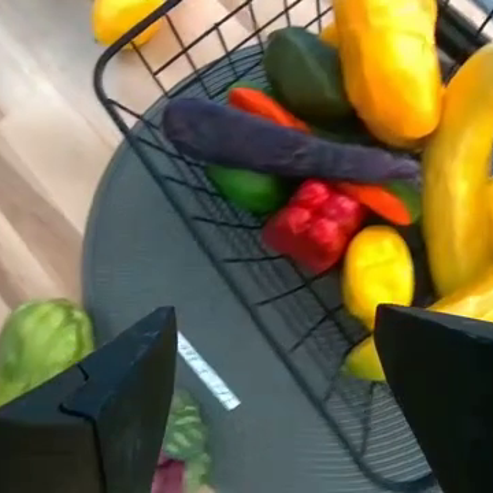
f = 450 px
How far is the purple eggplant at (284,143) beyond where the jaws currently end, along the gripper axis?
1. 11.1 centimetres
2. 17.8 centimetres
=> 2.
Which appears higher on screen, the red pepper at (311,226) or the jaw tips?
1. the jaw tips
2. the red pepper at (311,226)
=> 2.
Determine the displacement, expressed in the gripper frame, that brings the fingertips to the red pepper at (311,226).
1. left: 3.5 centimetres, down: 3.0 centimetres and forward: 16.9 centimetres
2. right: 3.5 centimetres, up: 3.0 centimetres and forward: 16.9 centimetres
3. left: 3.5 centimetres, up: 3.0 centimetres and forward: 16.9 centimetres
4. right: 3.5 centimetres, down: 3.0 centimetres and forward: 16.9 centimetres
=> 4.
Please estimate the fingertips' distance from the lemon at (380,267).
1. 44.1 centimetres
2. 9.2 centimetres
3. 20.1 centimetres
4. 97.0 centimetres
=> 3.
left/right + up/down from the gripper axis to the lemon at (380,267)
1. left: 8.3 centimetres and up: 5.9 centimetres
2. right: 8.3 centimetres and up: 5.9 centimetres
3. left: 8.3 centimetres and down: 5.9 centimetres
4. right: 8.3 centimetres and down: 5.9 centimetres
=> 4.
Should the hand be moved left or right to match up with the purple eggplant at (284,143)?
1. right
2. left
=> 1.
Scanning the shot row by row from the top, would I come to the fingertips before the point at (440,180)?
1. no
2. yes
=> 1.
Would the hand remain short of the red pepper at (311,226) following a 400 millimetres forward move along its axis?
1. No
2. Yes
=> 1.
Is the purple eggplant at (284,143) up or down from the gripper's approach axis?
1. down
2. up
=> 2.
